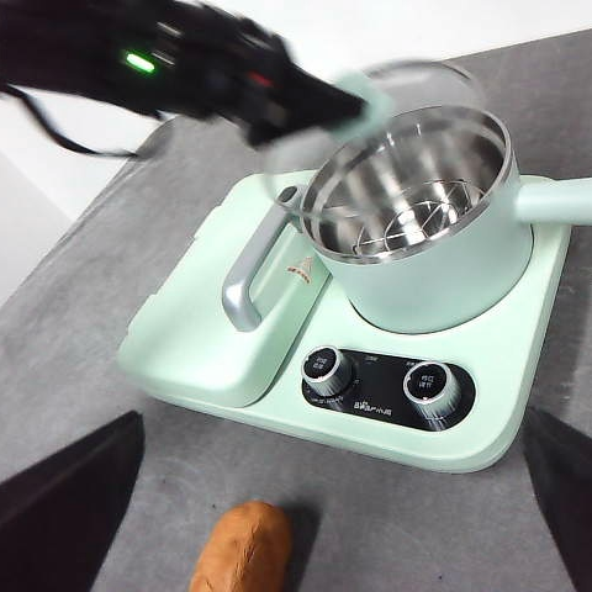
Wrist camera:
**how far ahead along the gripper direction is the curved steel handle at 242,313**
11.6 inches

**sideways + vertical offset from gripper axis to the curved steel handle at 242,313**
2.8 inches to the left, then 3.9 inches down

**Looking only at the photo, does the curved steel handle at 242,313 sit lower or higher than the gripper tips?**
higher

